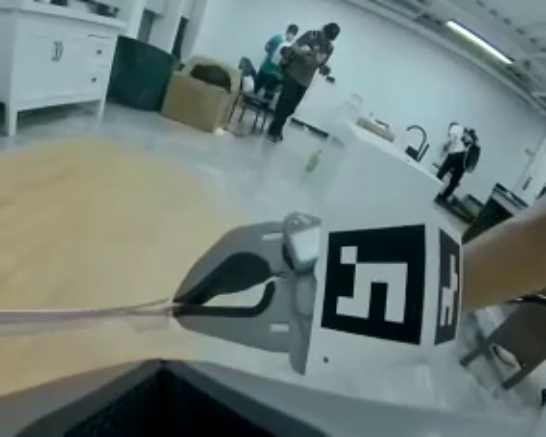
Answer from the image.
(1) At what distance from the camera does the strip at (20, 316) appear?
a) 0.10 m b) 0.05 m c) 0.21 m
Solution: c
(2) From where this photo was taken, how far away is the surface at (95, 295)?
a) 0.43 m b) 0.19 m c) 0.28 m
Solution: c
(3) In this picture, how far from the camera is the surface at (323, 166)?
a) 2.75 m b) 4.78 m c) 1.58 m
Solution: a
(4) Tell me the distance from the viewpoint to the surface at (391, 185).
a) 3.83 m b) 2.20 m
Solution: b
(5) What's the depth to the surface at (25, 6)?
a) 0.24 m b) 0.91 m c) 0.47 m
Solution: b
(6) How much is the distance from the surface at (323, 166) to the strip at (20, 316)?
a) 9.64 m b) 5.10 m c) 2.70 m
Solution: c
